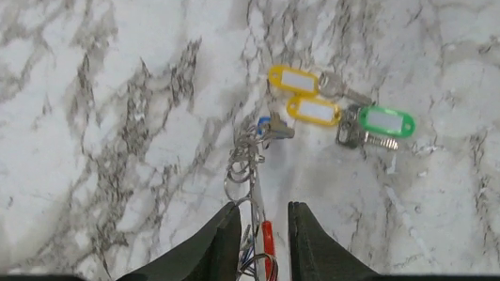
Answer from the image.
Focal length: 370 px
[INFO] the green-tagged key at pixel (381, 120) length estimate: 4.8 centimetres
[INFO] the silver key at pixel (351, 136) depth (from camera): 31.4 centimetres
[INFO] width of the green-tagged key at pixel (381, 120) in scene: 2.2 centimetres
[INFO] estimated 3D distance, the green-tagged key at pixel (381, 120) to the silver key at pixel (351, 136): 2.9 centimetres
